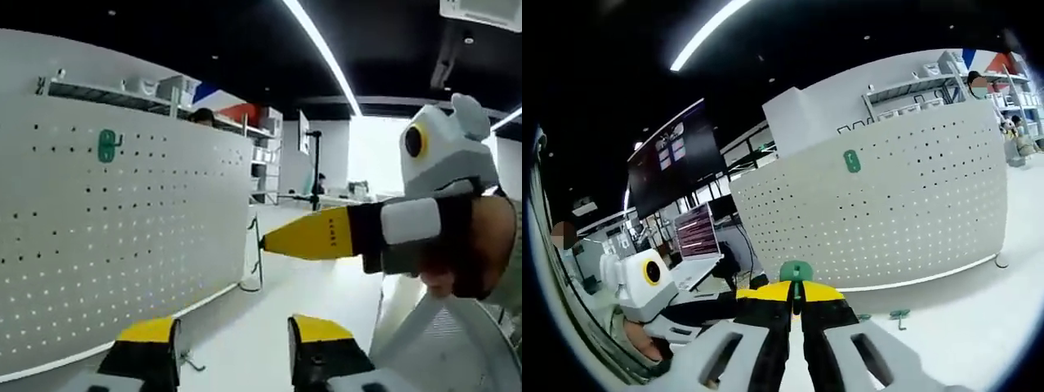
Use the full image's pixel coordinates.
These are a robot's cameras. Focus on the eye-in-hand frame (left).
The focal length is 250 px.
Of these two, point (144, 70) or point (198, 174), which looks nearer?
point (198, 174)

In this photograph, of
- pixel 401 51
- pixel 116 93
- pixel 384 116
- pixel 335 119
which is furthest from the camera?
pixel 335 119

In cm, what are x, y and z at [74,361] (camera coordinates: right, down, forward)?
(-26.6, 24.5, 22.6)

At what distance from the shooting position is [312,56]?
3329 millimetres

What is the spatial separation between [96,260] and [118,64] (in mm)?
3144

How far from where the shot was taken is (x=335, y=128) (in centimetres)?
558.6

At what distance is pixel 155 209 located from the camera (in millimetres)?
366

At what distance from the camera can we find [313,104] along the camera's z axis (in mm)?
5354

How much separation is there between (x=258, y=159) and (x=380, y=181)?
277.2 cm

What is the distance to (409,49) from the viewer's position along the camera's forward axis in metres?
2.558

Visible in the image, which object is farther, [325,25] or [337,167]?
[337,167]

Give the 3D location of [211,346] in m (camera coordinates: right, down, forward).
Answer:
(-0.076, 0.251, 0.353)

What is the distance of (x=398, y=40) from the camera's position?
2.442 m

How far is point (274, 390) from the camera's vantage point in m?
0.267

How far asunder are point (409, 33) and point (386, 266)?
3484mm

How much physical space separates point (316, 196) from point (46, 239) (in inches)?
91.43

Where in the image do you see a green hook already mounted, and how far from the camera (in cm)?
(108,146), 28.0 cm

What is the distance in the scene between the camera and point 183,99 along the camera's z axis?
2.917 meters
